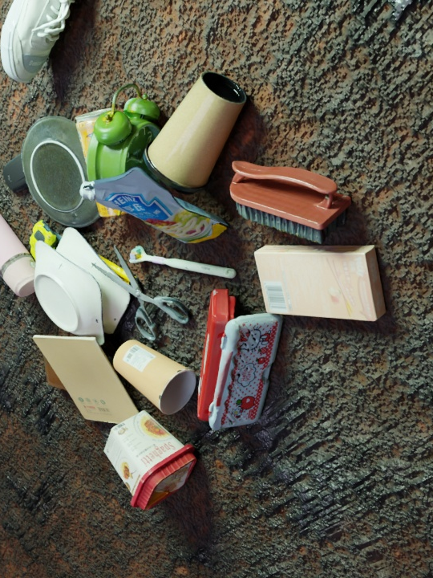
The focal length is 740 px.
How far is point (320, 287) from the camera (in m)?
0.873
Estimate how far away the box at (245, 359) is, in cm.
102.0
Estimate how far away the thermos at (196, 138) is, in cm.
89.6
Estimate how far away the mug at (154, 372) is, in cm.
115.3
